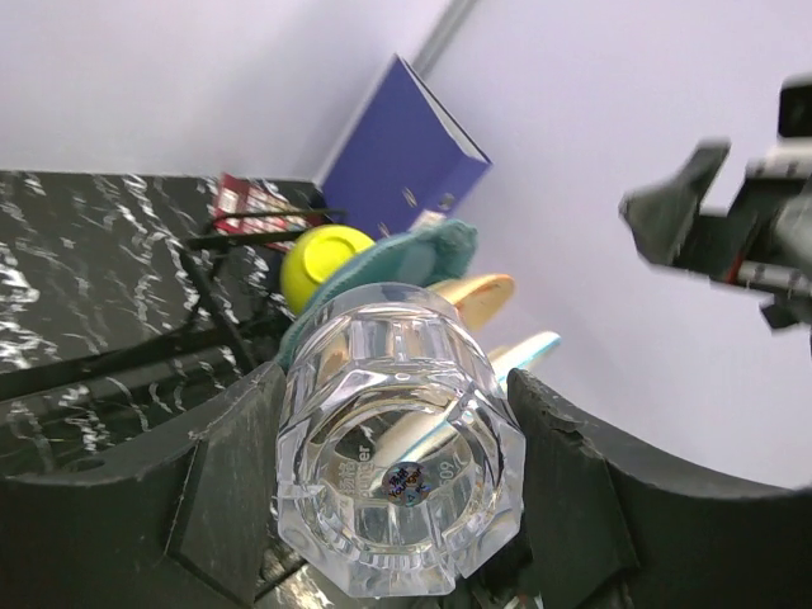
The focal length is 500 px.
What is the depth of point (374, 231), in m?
0.89
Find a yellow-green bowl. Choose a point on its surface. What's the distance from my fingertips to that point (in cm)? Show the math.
Where the fingertips would meet: at (401, 373), depth: about 14.9 cm
Yellow-green bowl: at (320, 253), depth: about 45.5 cm
Forward = object depth - fingertip depth = 45.5 - 14.9 = 30.6 cm
Right of the fingertips: about -7.8 cm
Down from the fingertips: about -7.1 cm
Straight-line distance = sqrt(forward^2 + right^2 + down^2) = sqrt(30.6^2 + (-7.8)^2 + (-7.1)^2) = 32.4 cm
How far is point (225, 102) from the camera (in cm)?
75.8
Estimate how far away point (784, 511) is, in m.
0.04
